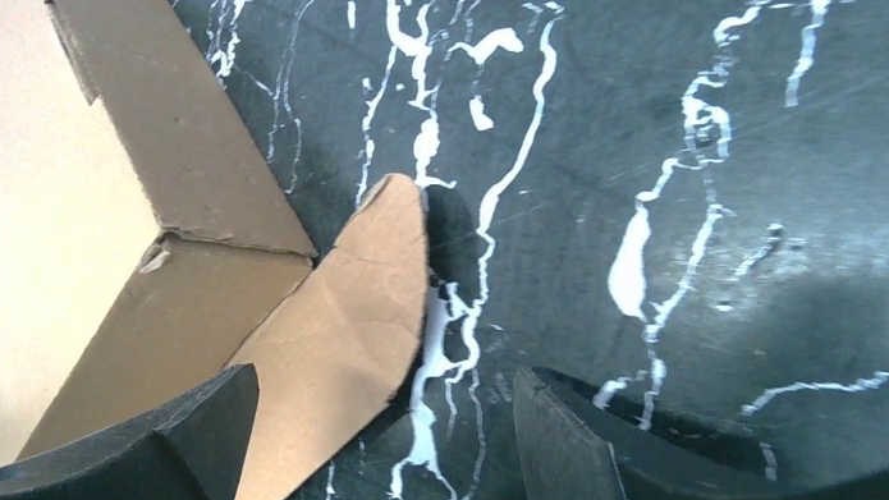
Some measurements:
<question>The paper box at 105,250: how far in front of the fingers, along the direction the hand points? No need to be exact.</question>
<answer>4 cm.</answer>
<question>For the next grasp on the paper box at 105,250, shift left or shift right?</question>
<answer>Left.</answer>
